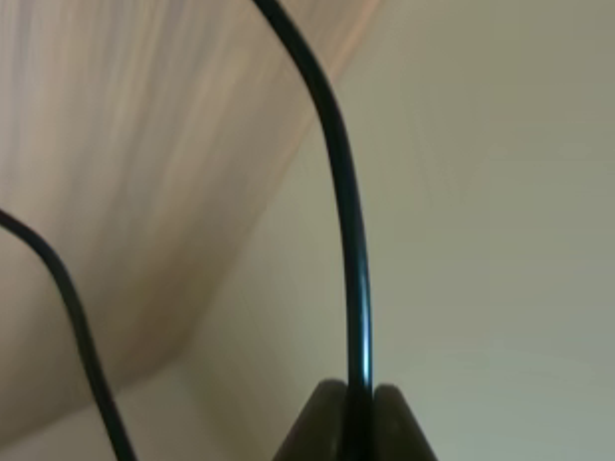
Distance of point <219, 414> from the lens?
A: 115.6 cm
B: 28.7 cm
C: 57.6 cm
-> A
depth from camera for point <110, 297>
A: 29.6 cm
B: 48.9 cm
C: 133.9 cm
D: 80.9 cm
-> D
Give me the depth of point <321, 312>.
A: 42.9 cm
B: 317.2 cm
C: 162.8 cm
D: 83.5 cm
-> D
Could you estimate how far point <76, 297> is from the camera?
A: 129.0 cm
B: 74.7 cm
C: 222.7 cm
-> B
